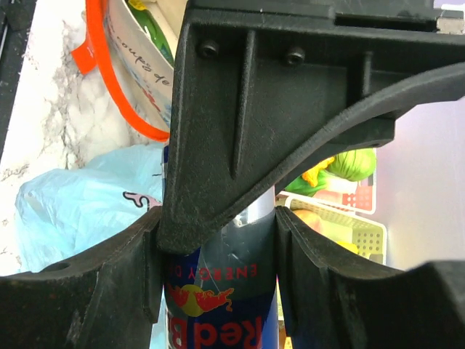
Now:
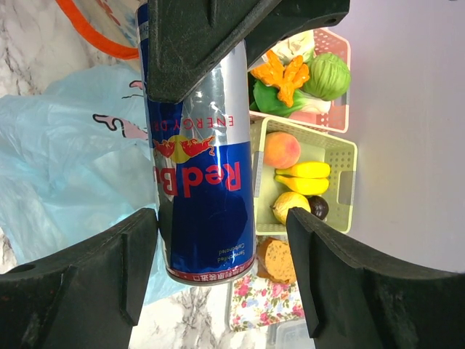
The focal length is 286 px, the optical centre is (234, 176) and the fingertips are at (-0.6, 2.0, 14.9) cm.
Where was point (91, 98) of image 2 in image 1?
[125, 173]
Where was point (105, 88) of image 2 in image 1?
[139, 165]
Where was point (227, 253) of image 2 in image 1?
out of view
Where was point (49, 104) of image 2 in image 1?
[87, 180]
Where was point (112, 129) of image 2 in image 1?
[139, 206]
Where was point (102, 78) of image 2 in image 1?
[137, 156]
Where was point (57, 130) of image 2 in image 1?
[89, 205]
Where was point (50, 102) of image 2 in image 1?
[89, 178]
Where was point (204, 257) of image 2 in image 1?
out of view
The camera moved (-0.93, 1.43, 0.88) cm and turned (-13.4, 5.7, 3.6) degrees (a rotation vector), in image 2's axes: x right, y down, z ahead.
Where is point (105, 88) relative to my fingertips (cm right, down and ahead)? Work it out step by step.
In image 1: (139, 165)
Lens distortion: small, but the parallax is too slight for a reliable depth
Depth ≈ 31.2 cm
Right of the camera ≈ -14.2 cm
Down from the camera ≈ -9.7 cm
From the fingertips = (right, down, depth) − fingertips = (-14.2, -9.7, 31.2) − (-0.6, 2.0, 14.9) = (-13.6, -11.7, 16.3) cm
Would closing now pinch that exact spot? no
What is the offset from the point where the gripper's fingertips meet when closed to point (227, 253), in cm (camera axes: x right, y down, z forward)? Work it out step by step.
In image 1: out of view, so can't triangulate
Depth ≈ 13.5 cm
Right of the camera = (x − centre x) × depth ÷ focal length = (227 − 234) × 13.5 ÷ 286 = -0.3 cm
Down from the camera = (y − centre y) × depth ÷ focal length = (253 − 176) × 13.5 ÷ 286 = 3.6 cm
From the fingertips = (right, down, depth) − fingertips = (-0.3, 3.6, 13.5) − (-0.6, 2.0, 14.9) = (0.3, 1.6, -1.4) cm
Would closing now pinch that exact spot? yes
